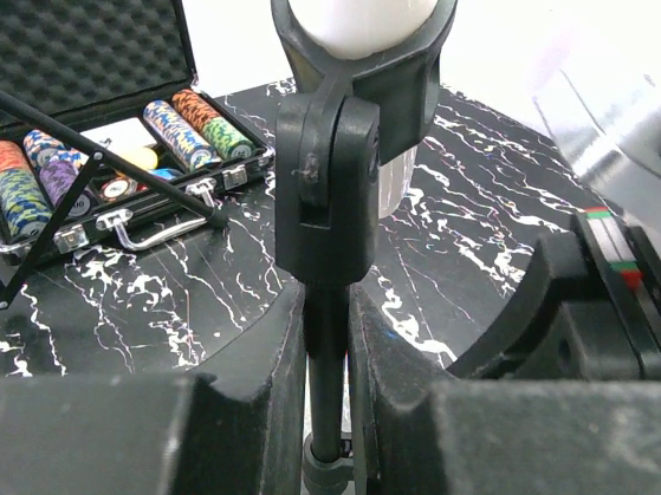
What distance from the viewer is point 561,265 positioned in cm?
13.2

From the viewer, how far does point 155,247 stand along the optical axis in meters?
0.482

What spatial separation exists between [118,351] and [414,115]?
370 mm

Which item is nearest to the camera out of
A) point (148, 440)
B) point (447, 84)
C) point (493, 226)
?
point (148, 440)

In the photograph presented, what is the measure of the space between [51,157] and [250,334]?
0.545 metres

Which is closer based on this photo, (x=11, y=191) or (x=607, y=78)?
(x=607, y=78)

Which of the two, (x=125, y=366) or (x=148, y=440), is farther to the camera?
(x=125, y=366)

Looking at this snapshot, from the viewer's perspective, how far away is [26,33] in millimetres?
530

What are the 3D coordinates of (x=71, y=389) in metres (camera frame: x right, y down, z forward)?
(-0.019, 0.010, 0.033)

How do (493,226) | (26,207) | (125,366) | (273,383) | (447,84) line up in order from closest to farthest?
(273,383), (125,366), (26,207), (493,226), (447,84)

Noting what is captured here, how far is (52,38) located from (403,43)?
609mm

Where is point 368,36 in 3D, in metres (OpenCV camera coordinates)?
(0.008, -0.042, 0.091)

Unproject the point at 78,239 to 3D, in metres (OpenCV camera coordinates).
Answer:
(-0.248, -0.008, 0.454)

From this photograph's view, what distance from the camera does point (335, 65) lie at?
9.4 cm

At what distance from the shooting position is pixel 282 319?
0.356 feet

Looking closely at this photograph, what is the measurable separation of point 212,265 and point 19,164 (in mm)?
254

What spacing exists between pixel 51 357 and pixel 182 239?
0.165 meters

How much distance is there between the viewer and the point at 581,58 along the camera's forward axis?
104 millimetres

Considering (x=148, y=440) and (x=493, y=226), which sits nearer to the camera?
(x=148, y=440)

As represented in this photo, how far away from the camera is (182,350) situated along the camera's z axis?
396mm

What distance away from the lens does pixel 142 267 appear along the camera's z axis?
1.515 feet

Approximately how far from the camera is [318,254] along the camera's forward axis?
0.102m

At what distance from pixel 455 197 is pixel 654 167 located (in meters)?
0.486
